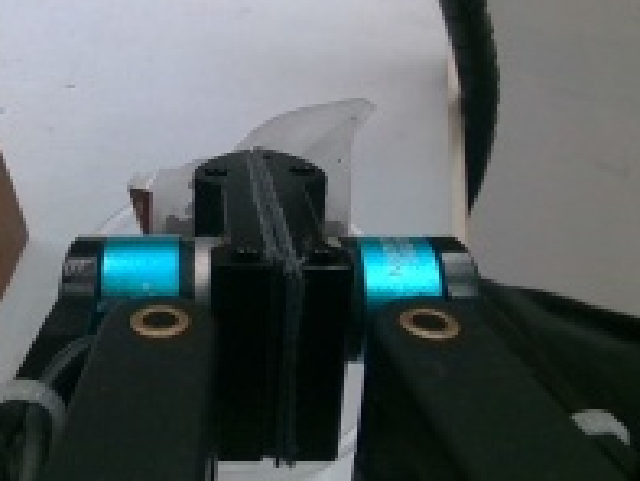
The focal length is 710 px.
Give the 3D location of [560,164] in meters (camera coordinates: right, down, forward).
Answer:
(0.396, -0.131, 1.273)

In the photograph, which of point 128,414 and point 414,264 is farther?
point 414,264

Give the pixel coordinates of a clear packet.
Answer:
(307, 151)

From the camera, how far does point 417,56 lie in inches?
13.42

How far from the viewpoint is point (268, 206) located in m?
0.10

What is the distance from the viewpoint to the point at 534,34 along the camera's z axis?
1.48 metres

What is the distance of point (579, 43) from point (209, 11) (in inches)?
50.85

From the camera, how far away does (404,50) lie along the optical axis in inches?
13.52

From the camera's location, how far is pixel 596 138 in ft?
4.32

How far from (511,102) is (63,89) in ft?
3.82

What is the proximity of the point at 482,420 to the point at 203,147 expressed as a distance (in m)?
0.24

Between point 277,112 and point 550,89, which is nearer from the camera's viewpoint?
point 277,112

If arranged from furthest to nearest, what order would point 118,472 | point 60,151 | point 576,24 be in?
point 576,24 → point 60,151 → point 118,472

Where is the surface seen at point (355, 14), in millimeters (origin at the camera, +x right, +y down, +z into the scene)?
(17, -113, 356)

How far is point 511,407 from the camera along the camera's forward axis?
67 millimetres

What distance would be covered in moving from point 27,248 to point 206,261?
186 millimetres

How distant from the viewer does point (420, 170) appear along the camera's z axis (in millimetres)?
298

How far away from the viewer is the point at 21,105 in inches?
11.63
